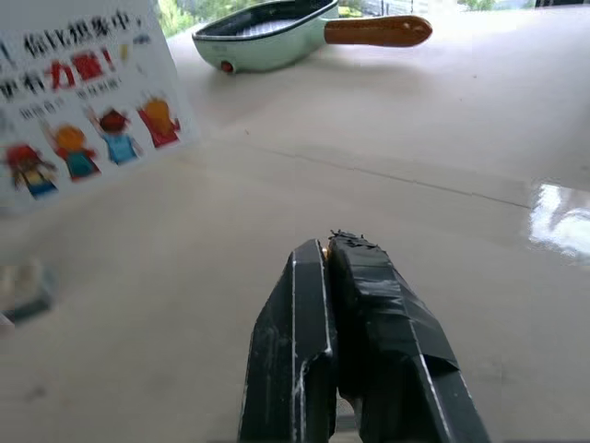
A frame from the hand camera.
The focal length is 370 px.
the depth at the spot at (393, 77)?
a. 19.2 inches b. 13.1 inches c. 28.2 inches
b
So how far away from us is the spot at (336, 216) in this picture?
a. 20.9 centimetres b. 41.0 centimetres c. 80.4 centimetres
a
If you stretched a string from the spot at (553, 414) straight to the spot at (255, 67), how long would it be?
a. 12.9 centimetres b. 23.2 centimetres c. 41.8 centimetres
c
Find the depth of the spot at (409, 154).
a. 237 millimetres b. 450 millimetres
a
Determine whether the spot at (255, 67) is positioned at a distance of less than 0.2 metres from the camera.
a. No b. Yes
a
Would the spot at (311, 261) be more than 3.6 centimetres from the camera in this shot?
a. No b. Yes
b
